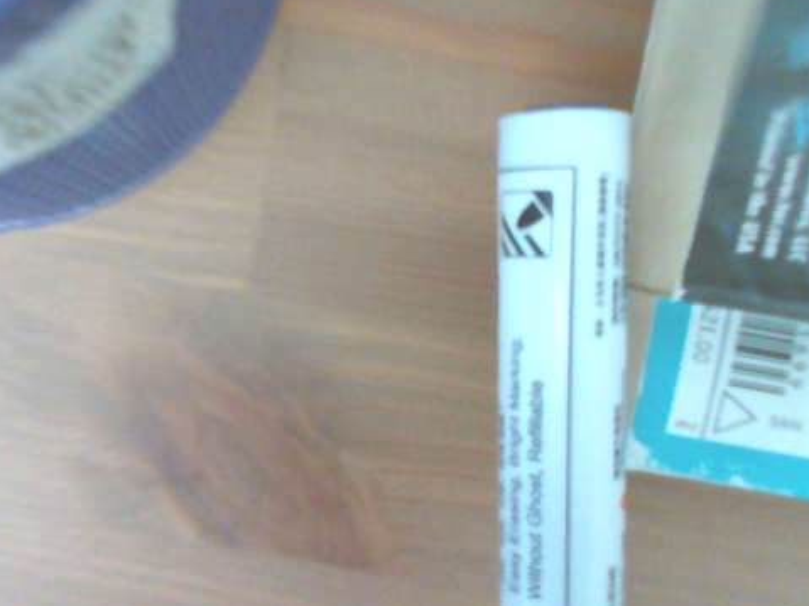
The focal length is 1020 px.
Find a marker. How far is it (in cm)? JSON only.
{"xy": [564, 382], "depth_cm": 12.7}
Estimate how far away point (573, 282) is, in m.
0.126
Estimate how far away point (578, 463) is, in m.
0.128
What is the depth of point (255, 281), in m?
0.180
